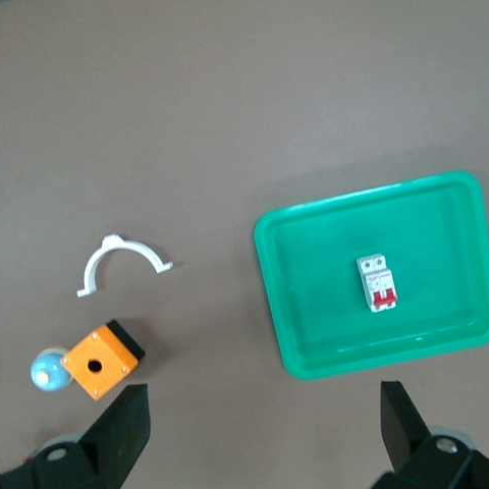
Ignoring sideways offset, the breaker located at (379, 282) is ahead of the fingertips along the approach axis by three hundred seventy-four millimetres.
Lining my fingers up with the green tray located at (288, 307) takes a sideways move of twelve millimetres right.
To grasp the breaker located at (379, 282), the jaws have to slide right.
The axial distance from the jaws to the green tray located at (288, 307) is four hundred thirty-nine millimetres.
